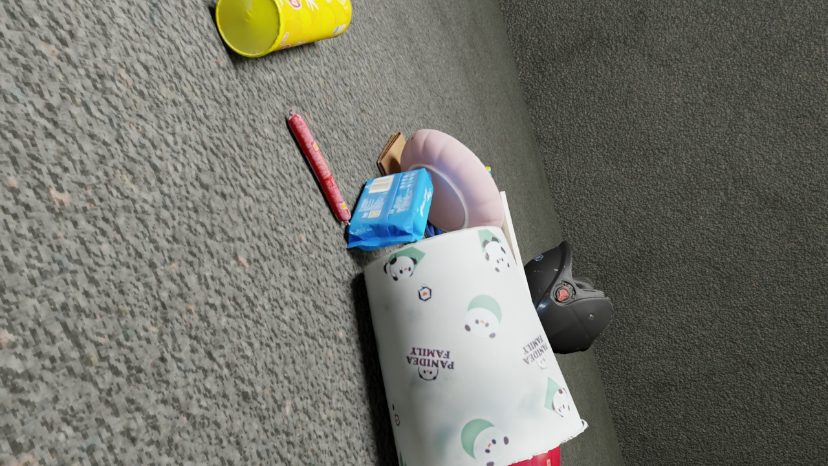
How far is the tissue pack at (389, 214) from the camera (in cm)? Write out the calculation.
Opposite edges: (352, 214), (428, 214)
Real span ≈ 10.0 cm
Span in the image = 428 - 352 = 76 px
Focal length ≈ 590 px
Distance from the camera = focal length · real span / span in the image = 590 · 10.0 / 76 = 77.6 cm
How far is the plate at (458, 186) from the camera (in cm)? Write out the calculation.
Opposite edges: (422, 129), (475, 226)
Real span ≈ 16.3 cm
Span in the image = √((475 - 422)² + (226 - 129)²) = 111 px
Distance from the camera = focal length · real span / span in the image = 590 · 16.3 / 111 = 86.6 cm
